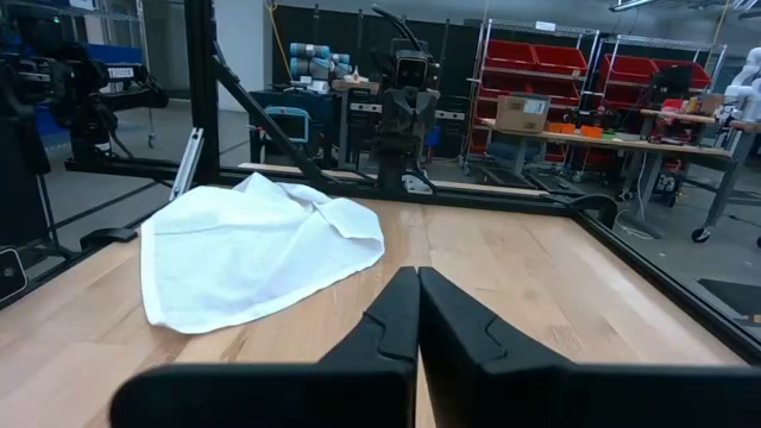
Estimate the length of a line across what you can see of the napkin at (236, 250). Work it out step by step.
Real size ≈ 30.6 cm
Endpoints: (140, 275), (377, 216)
Size in the image = √((377 - 140)² + (275 - 216)²) = 244 px
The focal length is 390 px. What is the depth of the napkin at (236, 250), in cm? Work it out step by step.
Distance from the camera = focal length · real size / size in the image = 390 · 30.6 / 244 = 48.9 cm
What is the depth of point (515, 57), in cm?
359.9
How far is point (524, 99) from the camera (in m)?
2.670
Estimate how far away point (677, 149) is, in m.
2.695
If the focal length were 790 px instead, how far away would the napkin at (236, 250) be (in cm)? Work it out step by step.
Distance from the camera = focal length · real size / size in the image = 790 · 30.6 / 244 = 99.1 cm
